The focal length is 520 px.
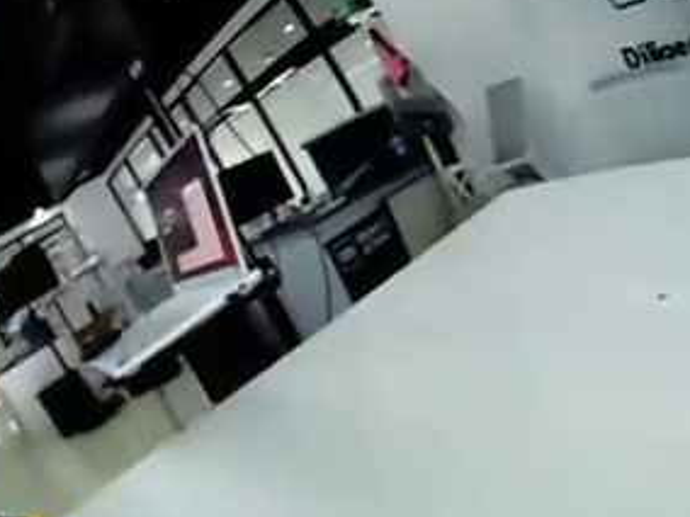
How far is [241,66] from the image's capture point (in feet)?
13.561

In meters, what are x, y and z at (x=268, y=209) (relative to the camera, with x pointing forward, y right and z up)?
(2.897, -0.422, 0.277)

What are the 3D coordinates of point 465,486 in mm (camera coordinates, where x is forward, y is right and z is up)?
(313, 87, -144)

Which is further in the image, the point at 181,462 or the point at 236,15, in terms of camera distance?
the point at 236,15

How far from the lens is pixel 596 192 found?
859 millimetres

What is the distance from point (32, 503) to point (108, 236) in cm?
279.3

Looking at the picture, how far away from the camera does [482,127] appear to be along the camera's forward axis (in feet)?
7.945

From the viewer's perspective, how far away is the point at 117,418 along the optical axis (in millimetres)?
3136

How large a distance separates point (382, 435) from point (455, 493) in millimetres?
118

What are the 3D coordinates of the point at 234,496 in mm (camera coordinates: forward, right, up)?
(406, -91, -207)

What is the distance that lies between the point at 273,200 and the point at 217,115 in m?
1.970

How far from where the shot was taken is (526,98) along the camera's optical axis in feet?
7.048

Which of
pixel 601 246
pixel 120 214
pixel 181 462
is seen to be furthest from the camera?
pixel 120 214

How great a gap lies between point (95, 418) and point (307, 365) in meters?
3.175

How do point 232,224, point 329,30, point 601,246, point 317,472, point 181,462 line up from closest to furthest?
point 317,472
point 181,462
point 601,246
point 232,224
point 329,30

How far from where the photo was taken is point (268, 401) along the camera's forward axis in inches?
23.16

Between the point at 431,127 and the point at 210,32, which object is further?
the point at 210,32

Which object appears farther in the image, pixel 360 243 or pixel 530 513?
pixel 360 243

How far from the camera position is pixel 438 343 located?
0.553m

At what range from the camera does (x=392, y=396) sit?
480mm

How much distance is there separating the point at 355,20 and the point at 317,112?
32.92 inches

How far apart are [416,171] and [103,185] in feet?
10.614

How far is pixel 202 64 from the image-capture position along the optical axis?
405.7 centimetres
